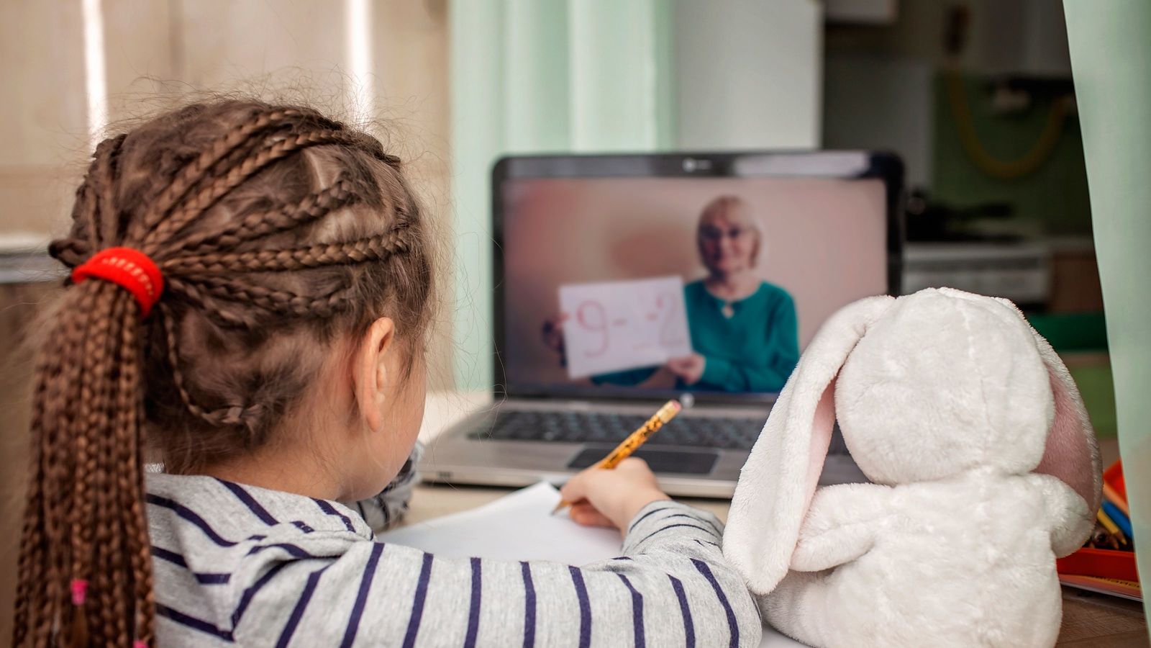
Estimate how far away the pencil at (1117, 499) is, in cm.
63.1
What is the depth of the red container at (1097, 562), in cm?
51.4
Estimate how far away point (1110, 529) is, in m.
0.587
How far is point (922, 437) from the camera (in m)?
0.399
